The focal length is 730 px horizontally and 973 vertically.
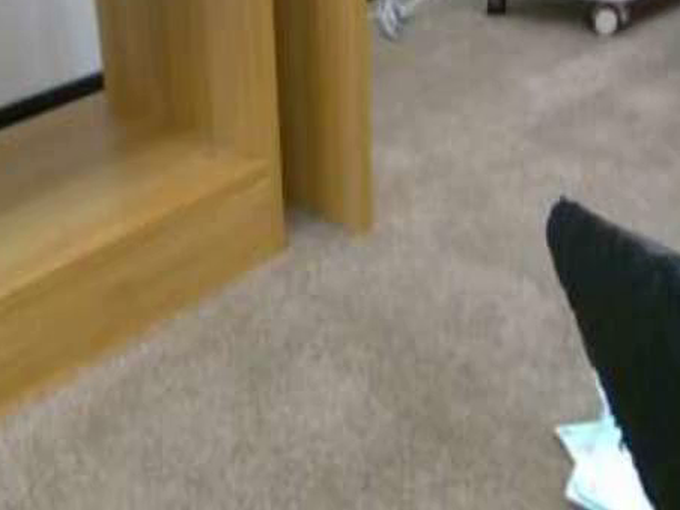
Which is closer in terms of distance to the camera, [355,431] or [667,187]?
[355,431]

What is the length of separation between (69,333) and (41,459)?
4.44 inches

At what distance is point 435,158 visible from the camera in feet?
3.515

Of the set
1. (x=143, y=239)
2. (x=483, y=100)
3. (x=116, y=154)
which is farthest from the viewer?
(x=483, y=100)

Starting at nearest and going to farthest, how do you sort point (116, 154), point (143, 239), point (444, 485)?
point (444, 485)
point (143, 239)
point (116, 154)

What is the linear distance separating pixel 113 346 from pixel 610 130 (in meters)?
0.748

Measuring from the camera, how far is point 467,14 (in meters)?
1.657

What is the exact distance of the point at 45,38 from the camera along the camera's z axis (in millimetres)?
1223

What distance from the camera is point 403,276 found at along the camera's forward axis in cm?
82.6

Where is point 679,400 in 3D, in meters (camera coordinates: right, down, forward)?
(0.043, 0.014, 0.105)

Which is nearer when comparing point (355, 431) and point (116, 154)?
point (355, 431)

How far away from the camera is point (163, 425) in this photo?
64.0 centimetres

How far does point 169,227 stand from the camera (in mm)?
750

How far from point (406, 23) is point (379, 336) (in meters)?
1.012

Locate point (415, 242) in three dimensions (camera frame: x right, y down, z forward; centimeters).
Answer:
(8.3, -1.1, 87.9)

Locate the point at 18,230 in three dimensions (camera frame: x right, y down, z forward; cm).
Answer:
(-33.8, -1.9, 72.6)

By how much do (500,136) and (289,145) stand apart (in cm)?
34.5

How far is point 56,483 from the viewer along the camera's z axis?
58.3cm

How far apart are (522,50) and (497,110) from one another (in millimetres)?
274

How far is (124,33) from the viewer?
99.0cm

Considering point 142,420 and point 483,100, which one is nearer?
point 142,420

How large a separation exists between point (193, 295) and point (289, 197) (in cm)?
22.2

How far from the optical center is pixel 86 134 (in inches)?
36.99
